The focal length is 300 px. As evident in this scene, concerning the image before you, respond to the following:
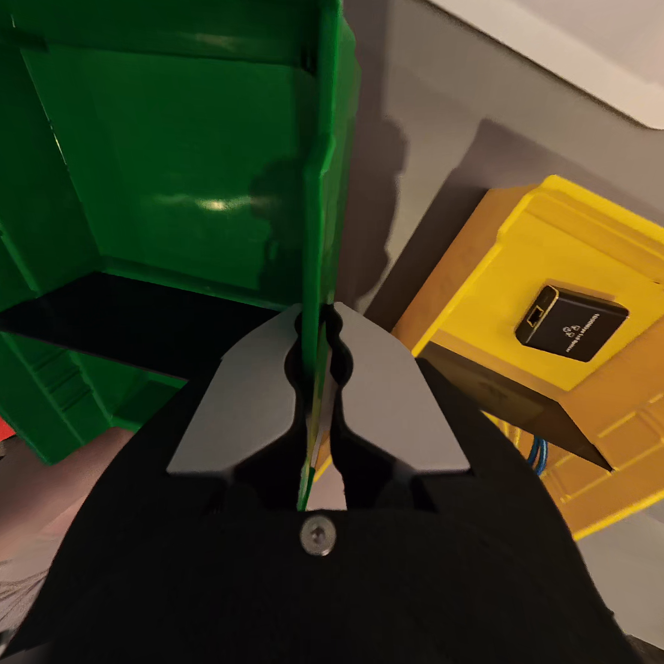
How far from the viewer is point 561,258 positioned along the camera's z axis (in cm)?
24.8

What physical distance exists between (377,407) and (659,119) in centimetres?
27.6

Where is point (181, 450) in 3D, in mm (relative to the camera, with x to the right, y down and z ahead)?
(-34, 27, 68)

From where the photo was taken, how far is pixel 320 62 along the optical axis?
0.239ft

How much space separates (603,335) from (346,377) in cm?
26.6

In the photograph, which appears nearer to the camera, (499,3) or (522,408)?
(499,3)

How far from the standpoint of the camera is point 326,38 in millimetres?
70

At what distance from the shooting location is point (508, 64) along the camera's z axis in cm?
19.5

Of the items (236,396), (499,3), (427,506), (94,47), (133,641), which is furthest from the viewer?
(499,3)

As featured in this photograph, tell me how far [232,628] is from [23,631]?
0.032 meters

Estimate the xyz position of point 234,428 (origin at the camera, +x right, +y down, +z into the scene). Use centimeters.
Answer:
(-2.4, 2.3, 7.3)

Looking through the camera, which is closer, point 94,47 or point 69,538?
point 69,538

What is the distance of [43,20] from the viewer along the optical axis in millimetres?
124

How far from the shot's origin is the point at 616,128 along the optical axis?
205 mm

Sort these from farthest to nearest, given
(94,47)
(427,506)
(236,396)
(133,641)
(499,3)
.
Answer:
(499,3) > (94,47) > (236,396) > (427,506) > (133,641)

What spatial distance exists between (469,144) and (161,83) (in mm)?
199

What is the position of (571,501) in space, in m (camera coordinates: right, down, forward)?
(0.207, 0.147, 0.273)

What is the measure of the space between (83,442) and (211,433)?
0.843 feet

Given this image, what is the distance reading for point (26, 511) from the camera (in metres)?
0.357

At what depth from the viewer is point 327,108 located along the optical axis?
0.077 m

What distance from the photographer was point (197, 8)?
0.338ft

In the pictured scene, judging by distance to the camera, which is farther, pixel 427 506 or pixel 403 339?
pixel 403 339

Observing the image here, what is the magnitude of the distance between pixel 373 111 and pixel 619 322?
250 millimetres
